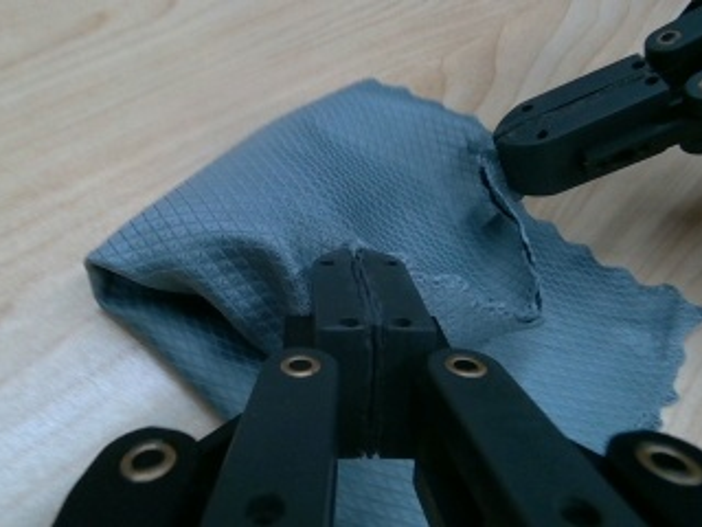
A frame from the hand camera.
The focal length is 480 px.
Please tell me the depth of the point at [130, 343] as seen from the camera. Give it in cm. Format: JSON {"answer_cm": 10.8}
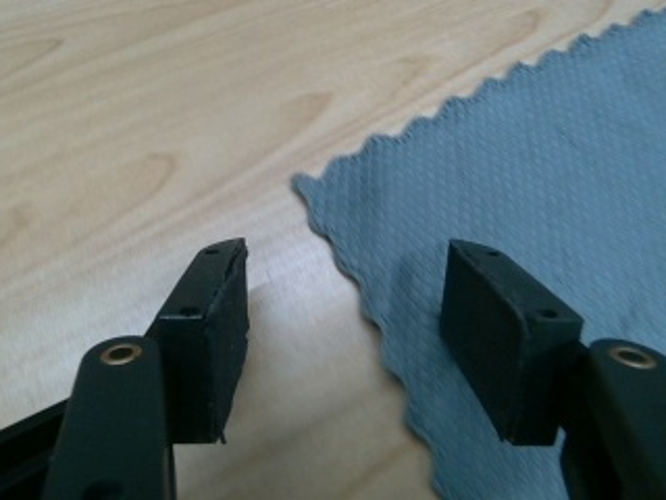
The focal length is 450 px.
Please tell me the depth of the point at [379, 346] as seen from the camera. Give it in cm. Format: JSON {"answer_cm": 10.8}
